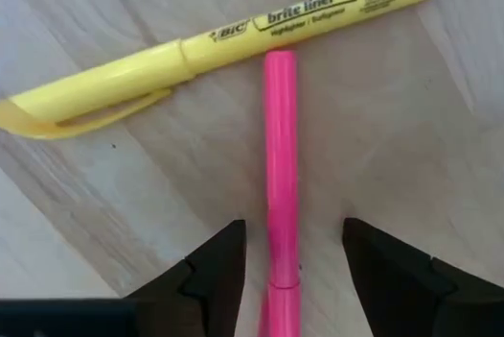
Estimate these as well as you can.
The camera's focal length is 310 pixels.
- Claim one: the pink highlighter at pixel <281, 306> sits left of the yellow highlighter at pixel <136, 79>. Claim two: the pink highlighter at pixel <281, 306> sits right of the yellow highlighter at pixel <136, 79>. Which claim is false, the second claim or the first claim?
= the first claim
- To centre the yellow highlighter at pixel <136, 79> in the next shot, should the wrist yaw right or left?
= left
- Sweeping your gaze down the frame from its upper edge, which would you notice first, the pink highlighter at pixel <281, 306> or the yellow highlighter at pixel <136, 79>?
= the yellow highlighter
